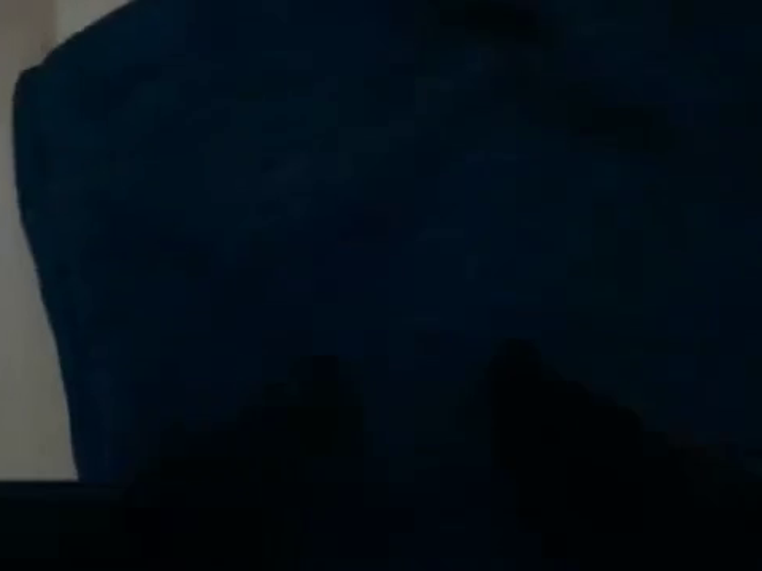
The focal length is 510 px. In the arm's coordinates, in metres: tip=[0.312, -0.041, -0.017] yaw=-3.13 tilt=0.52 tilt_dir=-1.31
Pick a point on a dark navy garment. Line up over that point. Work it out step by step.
Dark navy garment: at (383, 183)
Where the gripper would land: (411, 374)
Gap right in the picture ~ -0.005 m
Gap up in the picture ~ 0.041 m
Picture right, in the arm's axes = (cos(yaw), sin(yaw)) = (cos(-3.13), sin(-3.13)) = (-1.000, -0.012)
Picture up, in the arm's axes = (-sin(yaw), cos(yaw)) = (0.012, -1.000)
Move = gap right * picture right + gap up * picture up = -0.005 * (-1.000, -0.012) + 0.041 * (0.012, -1.000) = (0.005, -0.041) m
Goal = tip + move = (0.312, -0.041) + (0.005, -0.041) = (0.317, -0.082) m
Length of the move = sqrt(0.005**2 + (-0.041)**2) = 0.041 m
Lined up already (within 0.02 m)? 0.041 >= 0.02, so no
